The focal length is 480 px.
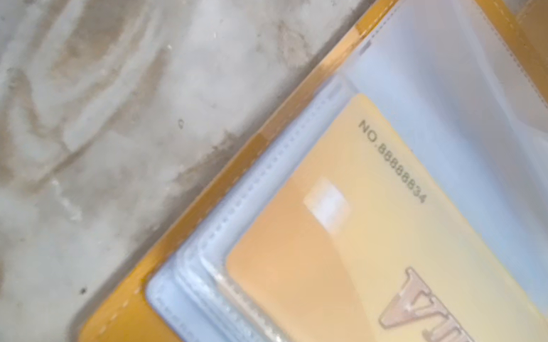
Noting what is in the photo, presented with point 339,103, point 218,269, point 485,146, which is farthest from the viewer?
point 485,146

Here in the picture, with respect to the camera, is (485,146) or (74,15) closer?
(74,15)

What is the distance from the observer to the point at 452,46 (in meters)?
0.148

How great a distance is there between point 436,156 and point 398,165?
2.1 centimetres

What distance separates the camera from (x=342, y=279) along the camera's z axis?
0.104m

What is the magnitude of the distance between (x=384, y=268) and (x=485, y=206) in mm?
47

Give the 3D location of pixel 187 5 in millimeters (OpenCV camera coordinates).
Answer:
(-21, -37, 116)

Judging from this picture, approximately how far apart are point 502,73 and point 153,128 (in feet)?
0.373

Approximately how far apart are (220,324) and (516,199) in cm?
10.1

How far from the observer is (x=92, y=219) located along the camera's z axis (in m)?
0.095

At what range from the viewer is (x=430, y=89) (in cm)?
14.0

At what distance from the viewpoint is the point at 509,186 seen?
0.477ft

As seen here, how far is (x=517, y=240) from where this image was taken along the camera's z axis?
0.141m

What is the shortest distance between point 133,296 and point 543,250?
12.2 centimetres

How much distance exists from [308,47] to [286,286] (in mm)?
63

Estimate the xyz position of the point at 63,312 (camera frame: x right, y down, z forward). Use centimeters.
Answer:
(-4.0, 2.5, 9.0)

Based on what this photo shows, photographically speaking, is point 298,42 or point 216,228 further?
point 298,42

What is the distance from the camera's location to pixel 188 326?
0.093 meters

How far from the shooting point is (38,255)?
0.090m

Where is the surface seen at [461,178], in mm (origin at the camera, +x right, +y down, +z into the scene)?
(53, 2, 136)

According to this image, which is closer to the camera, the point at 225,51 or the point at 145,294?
the point at 145,294

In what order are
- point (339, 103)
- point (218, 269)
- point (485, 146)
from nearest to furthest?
point (218, 269) < point (339, 103) < point (485, 146)

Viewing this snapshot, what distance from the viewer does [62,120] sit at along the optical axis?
3.81 inches
